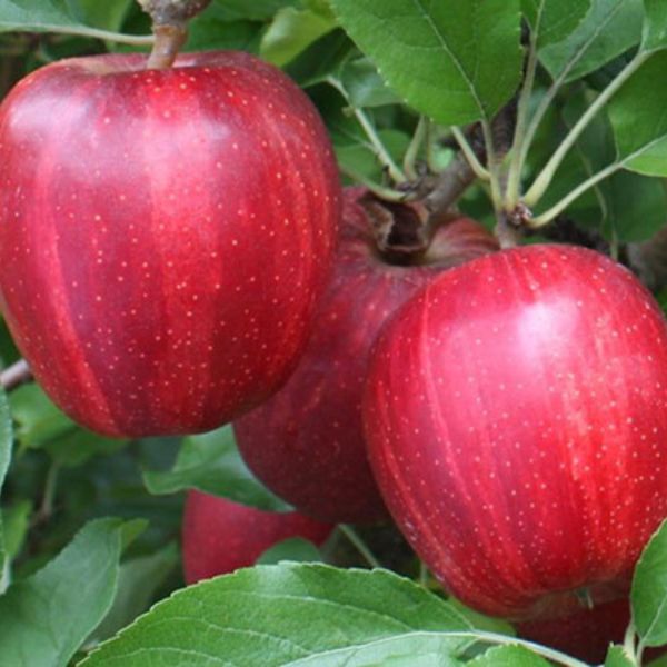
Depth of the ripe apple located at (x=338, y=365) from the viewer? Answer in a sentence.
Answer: The ripe apple located at (x=338, y=365) is at a depth of 57.9 cm.
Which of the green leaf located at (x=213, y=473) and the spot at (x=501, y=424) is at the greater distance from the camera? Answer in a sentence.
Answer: Of the green leaf located at (x=213, y=473) and the spot at (x=501, y=424), the one with the larger depth is the green leaf located at (x=213, y=473).
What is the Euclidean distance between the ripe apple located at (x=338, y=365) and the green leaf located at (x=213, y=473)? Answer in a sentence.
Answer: A straight line from the ripe apple located at (x=338, y=365) to the green leaf located at (x=213, y=473) would be 9.9 cm long.
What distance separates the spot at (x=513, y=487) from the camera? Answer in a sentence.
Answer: The distance between the lens and the spot at (x=513, y=487) is 51.7 cm.
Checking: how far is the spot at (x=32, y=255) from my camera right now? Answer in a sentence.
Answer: Along the camera's viewing axis, the spot at (x=32, y=255) is 52.2 cm out.
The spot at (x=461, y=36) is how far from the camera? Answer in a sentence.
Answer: Seen from the camera, the spot at (x=461, y=36) lies at a depth of 53.7 cm.
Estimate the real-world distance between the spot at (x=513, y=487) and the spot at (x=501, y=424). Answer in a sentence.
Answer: Going straight from the spot at (x=513, y=487) to the spot at (x=501, y=424) covers 1.3 cm.
